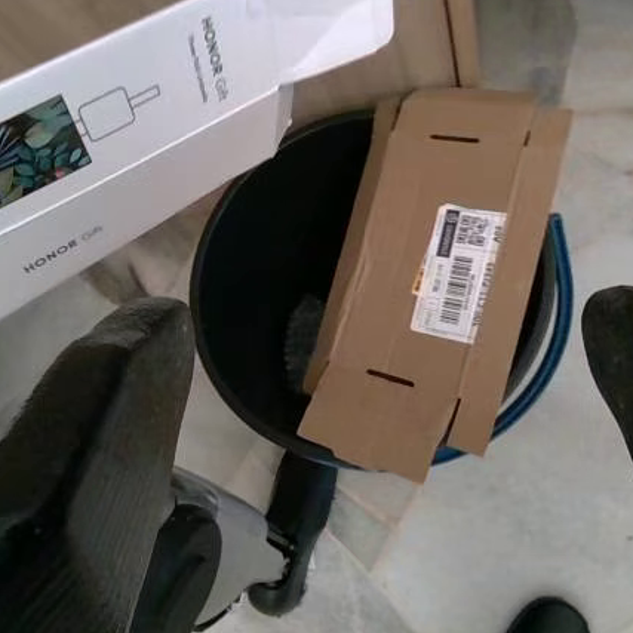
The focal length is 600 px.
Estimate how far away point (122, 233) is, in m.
0.253
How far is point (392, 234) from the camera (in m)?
0.434
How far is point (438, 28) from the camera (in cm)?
44.5
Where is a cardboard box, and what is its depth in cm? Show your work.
Pixel: (438, 282)
Opposite edges: (383, 471), (480, 92)
Span in pixels = sqrt((480 - 383)^2 + (471 - 92)^2) = 391 px
Actual span: about 27.1 cm
Distance from the camera = focal length * actual span / span in pixels = 600 * 27.1 / 391 = 41.6 cm
